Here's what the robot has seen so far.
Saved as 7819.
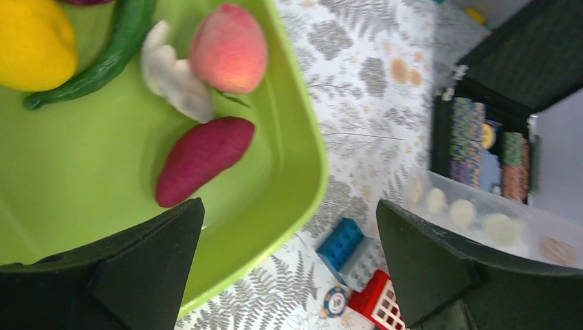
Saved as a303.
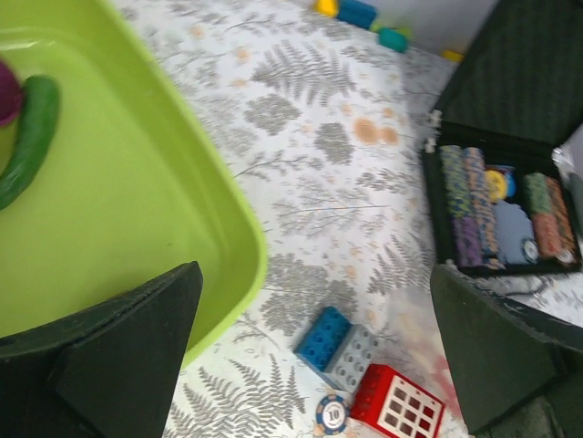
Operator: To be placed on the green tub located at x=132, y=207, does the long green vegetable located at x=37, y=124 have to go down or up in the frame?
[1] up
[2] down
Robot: 2
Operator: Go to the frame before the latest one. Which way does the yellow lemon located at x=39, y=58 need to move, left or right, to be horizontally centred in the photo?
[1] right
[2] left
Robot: 1
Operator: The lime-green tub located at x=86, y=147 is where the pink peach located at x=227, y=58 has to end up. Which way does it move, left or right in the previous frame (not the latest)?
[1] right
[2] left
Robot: 2
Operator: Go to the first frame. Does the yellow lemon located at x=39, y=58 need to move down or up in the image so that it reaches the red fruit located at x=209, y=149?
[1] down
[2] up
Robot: 1
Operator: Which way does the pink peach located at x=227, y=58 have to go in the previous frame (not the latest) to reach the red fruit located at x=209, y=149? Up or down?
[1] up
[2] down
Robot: 2
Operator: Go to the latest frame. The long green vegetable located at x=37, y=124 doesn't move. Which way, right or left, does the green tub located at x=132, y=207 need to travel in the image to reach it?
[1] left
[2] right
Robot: 1
